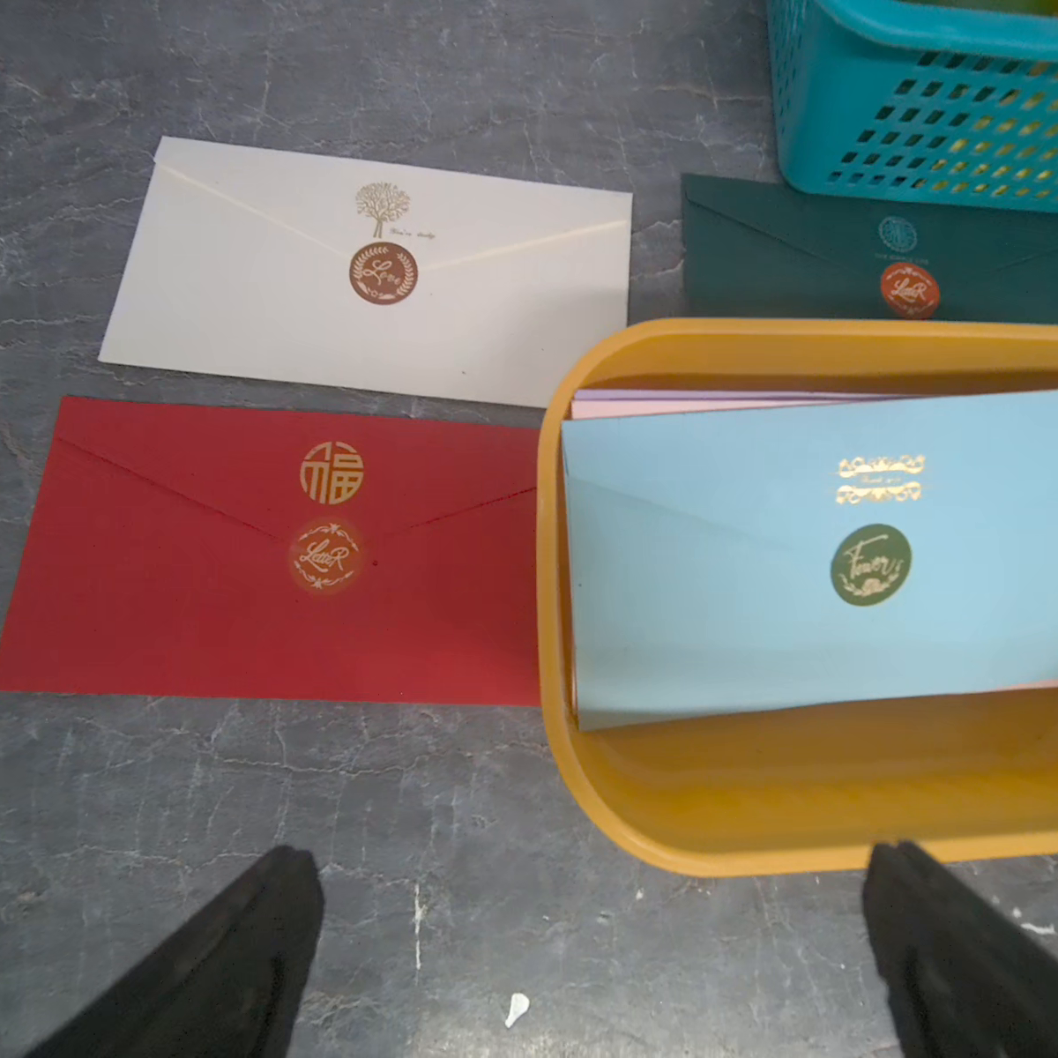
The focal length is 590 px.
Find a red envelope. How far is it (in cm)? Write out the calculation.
Pixel: (257, 553)
Opposite edges: (264, 697), (273, 411)
Apparent size = sqrt((273 - 264)**2 + (697 - 411)**2) = 286 px
True size ~ 10.9 cm
Depth = focal length * true size / apparent size = 590 * 10.9 / 286 = 22.5 cm
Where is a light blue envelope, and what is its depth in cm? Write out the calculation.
Pixel: (891, 548)
Opposite edges: (871, 403), (890, 697)
Apparent size = sqrt((890 - 871)**2 + (697 - 403)**2) = 295 px
True size ~ 11.0 cm
Depth = focal length * true size / apparent size = 590 * 11.0 / 295 = 22.0 cm
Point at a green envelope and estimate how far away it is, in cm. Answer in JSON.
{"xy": [798, 255], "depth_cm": 28.8}
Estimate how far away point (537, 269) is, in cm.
27.4
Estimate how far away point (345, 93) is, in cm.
28.7
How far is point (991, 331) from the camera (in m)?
0.210
